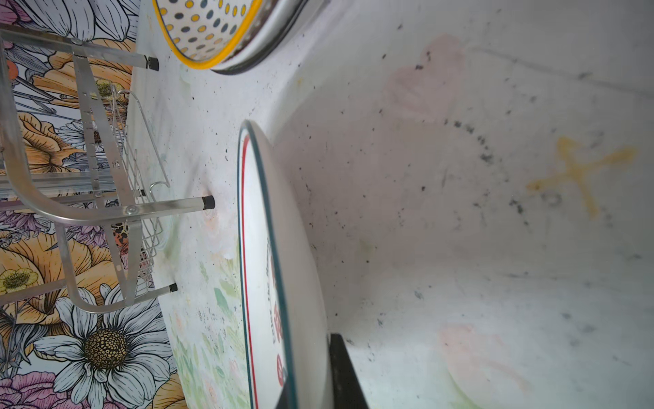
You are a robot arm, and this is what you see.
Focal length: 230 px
Camera distance of pixel (x=471, y=32) in millimeters? Number only. Answer: 92
Need depth of pixel (x=211, y=344) from the camera. (Unit: millimeters) Number only. Answer: 396
Check which of pixel (x=285, y=354) and pixel (x=476, y=258) is farther from the camera. Answer: pixel (x=476, y=258)
Pixel (x=365, y=365) farther than pixel (x=349, y=61) by in millimeters? Number only. Answer: 31
I need to know: is pixel (x=65, y=361) over 200 millimeters from the camera? Reply YES or NO. Answer: YES
